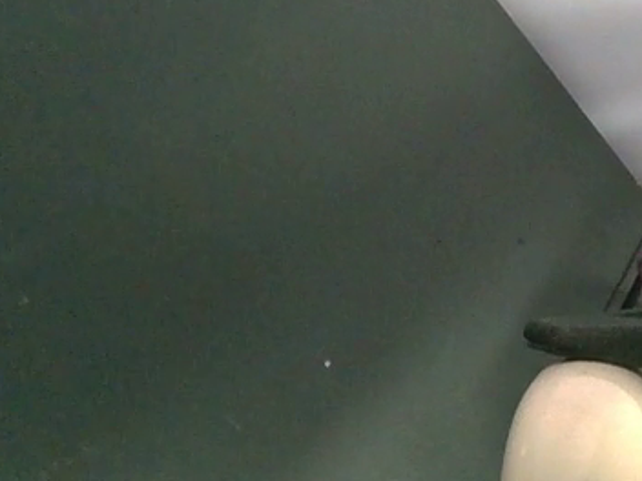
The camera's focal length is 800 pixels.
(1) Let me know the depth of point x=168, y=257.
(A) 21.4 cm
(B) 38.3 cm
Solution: B
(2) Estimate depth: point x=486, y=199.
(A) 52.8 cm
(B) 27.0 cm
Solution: A
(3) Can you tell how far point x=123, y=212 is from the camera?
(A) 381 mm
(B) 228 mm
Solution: A
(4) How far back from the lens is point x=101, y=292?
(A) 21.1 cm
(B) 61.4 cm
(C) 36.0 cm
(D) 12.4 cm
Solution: C
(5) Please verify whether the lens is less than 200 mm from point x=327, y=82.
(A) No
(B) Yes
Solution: A
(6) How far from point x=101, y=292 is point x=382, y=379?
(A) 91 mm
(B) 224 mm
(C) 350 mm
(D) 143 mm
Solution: D
